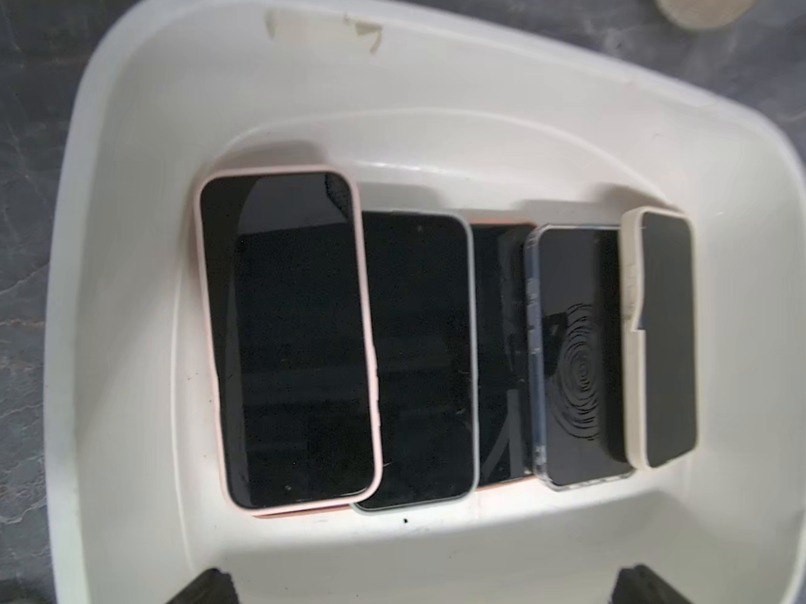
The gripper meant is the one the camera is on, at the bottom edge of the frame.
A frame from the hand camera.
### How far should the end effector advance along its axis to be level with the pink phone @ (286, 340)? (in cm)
11.1 centimeters

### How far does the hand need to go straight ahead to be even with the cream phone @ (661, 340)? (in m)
0.167 meters

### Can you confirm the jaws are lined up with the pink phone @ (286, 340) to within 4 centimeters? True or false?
False

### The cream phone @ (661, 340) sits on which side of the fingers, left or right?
Right

